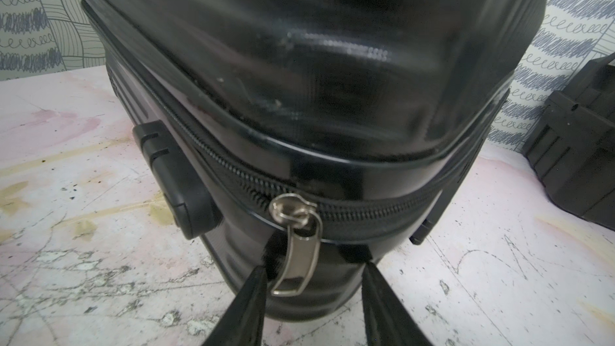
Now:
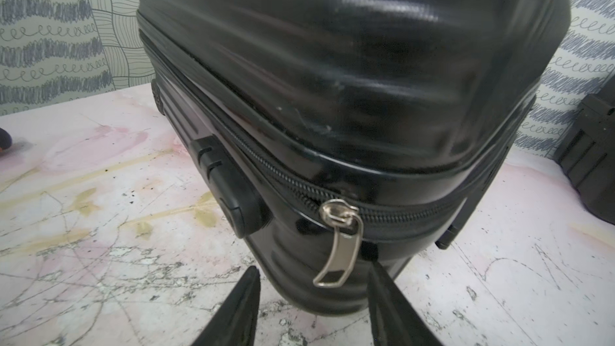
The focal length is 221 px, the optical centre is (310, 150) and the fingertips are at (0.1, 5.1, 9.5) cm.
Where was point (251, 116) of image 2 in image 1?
[190, 91]
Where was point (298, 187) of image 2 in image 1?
[245, 179]
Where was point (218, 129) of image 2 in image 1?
[162, 111]
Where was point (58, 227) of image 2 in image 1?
out of view
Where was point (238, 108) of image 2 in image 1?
[177, 82]
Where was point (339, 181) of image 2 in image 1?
[293, 171]
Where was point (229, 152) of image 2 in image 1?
[175, 138]
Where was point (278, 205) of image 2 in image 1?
[225, 201]
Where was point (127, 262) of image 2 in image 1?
[59, 269]
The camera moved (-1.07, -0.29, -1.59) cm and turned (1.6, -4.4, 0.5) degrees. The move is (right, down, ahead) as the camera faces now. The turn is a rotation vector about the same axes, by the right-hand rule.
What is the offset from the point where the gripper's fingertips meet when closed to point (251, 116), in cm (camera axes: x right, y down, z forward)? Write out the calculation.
Same point in image 1: (190, 91)
Lens distortion: small
Corrected for the turn = (190, 91) rotated by (-1.6, 4.4, -0.5) degrees = (211, 101)
Shift in x = 211 - 251 = -40 px
Pixels from centre = 211 - 310 = -99 px
Depth = (focal length · move right - pixels from centre · move ahead) / shift = (221 · (-1.07) - (-99) · (-1.59)) / (-40) = (-236.47 - 157.41) / (-40) = -393.88 / (-40) = 9.8 cm
Right of the camera = (x - centre x) · depth / focal length = (251 - 310) · 9.8 / 221 = -2.6 cm
Down from the camera = (y - centre y) · depth / focal length = (116 - 150) · 9.8 / 221 = -1.5 cm
From the fingertips = (right, down, depth) - fingertips = (-2.6, -1.5, 9.8) - (0.1, 5.1, 9.5) = (-2.7, -6.6, 0.3) cm
Is that point where the fingertips would close? no
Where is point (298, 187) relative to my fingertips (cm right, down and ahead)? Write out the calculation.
Same point in image 1: (245, 179)
Lens distortion: small
Corrected for the turn = (245, 179) rotated by (-1.6, 4.4, -0.5) degrees = (263, 185)
Shift in x = 263 - 298 = -35 px
Pixels from centre = 263 - 310 = -47 px
Depth = (focal length · move right - pixels from centre · move ahead) / shift = (221 · (-1.07) - (-47) · (-1.59)) / (-35) = (-236.47 - 74.73) / (-35) = -311.2 / (-35) = 8.9 cm
Right of the camera = (x - centre x) · depth / focal length = (298 - 310) · 8.9 / 221 = -0.5 cm
Down from the camera = (y - centre y) · depth / focal length = (187 - 150) · 8.9 / 221 = 1.5 cm
From the fingertips = (right, down, depth) - fingertips = (-0.5, 1.5, 8.9) - (0.1, 5.1, 9.5) = (-0.6, -3.6, -0.6) cm
Is that point where the fingertips would close? no
